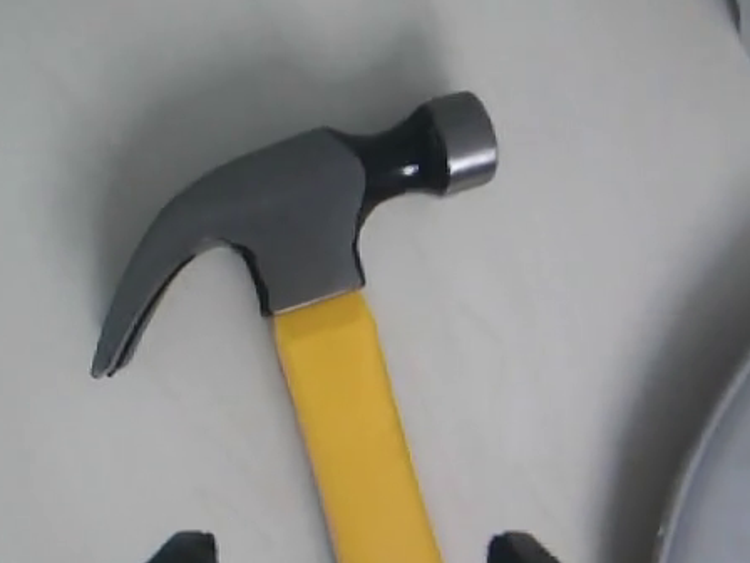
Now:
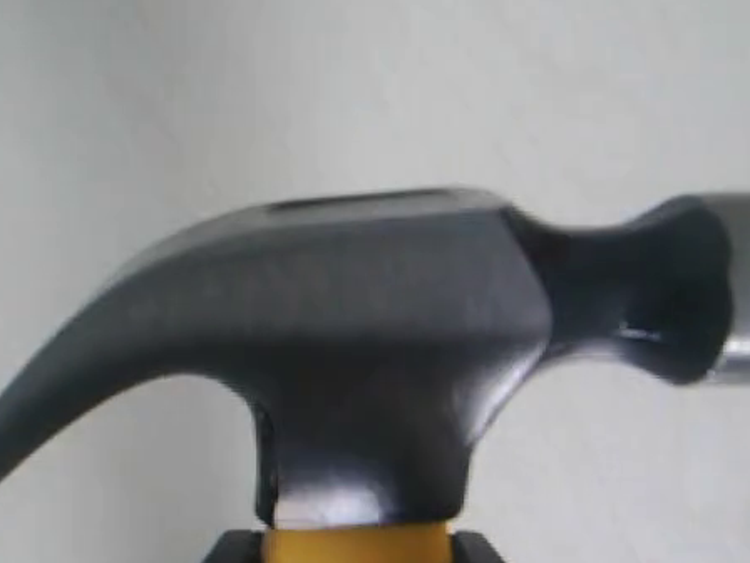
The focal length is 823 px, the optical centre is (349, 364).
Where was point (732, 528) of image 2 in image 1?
[548, 470]
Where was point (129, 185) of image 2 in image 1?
[36, 132]
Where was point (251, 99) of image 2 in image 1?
[150, 68]
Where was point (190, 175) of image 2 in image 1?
[91, 127]
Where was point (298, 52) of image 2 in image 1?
[192, 33]
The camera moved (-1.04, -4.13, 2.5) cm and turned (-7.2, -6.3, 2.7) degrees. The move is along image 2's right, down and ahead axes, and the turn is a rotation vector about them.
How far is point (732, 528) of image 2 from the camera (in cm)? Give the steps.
Same point in image 1: (548, 470)
Lens distortion: small
With the camera's turn undone = (548, 470) rotated by (7.2, 6.3, -2.7) degrees = (647, 356)
Parallax in y = 356 - 528 = -172 px
Pixels from centre = 356 - 364 = -8 px
Depth = (focal length * move down - pixels from centre * move ahead) / parallax = (823 * (-4.13) - (-8) * 2.5) / (-172) = (-3398.99 - (-20)) / (-172) = -3378.99 / (-172) = 19.6 cm
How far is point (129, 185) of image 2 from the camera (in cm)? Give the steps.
Same point in image 1: (36, 132)
Lens distortion: small
With the camera's turn undone = (36, 132) rotated by (7.2, 6.3, -2.7) degrees = (112, 40)
Parallax in y = 40 - 185 = -145 px
Pixels from centre = 40 - 364 = -324 px
Depth = (focal length * move down - pixels from centre * move ahead) / parallax = (823 * (-4.13) - (-324) * 2.5) / (-145) = (-3398.99 - (-810)) / (-145) = -2588.99 / (-145) = 17.9 cm
